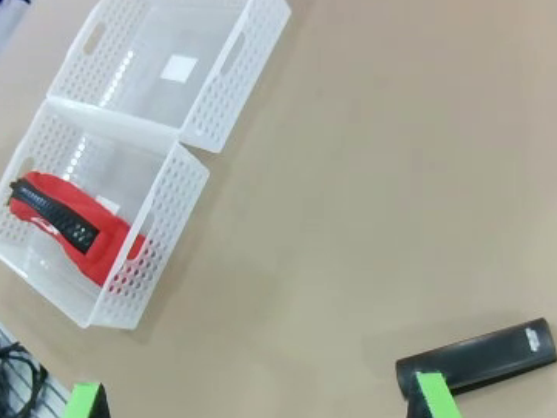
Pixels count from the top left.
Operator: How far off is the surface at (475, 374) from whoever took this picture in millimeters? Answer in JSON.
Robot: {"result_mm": 366}
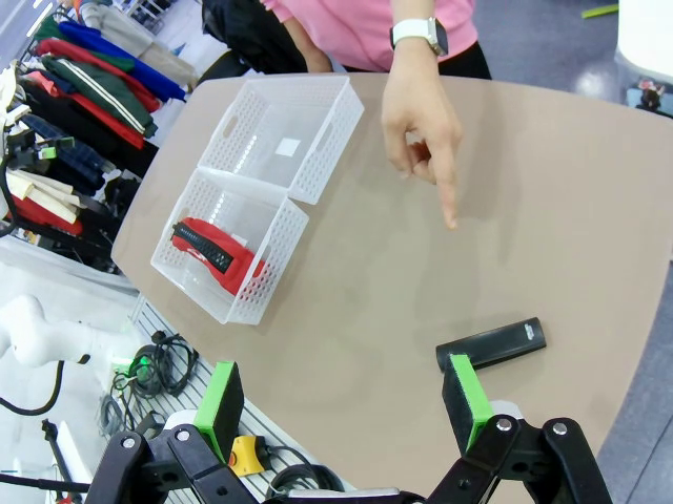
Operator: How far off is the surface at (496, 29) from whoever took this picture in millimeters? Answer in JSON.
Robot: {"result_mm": 1630}
